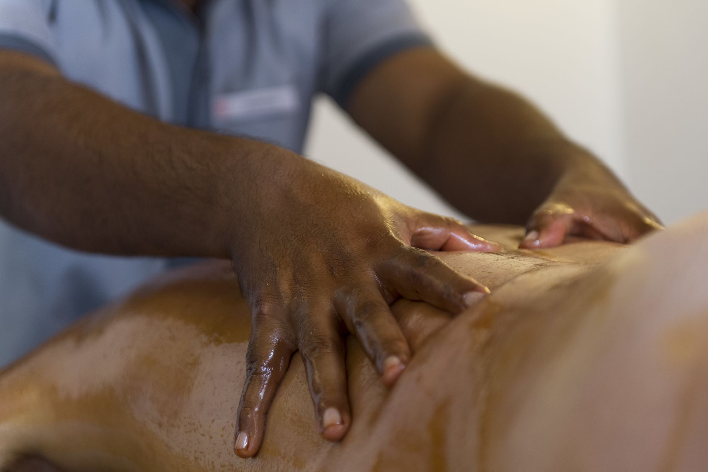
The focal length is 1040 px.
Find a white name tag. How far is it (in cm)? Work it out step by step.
Position in the image: (257, 103)
Edge pixels: (213, 109), (298, 97)
Apparent span = √((298 - 213)² + (109 - 97)²) = 86 px
True span ≈ 7.0 cm
Distance = focal length × true span / apparent span = 1040 × 7.0 / 86 = 84.7 cm
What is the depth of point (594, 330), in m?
0.36
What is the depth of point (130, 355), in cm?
50.1
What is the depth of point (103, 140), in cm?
55.4
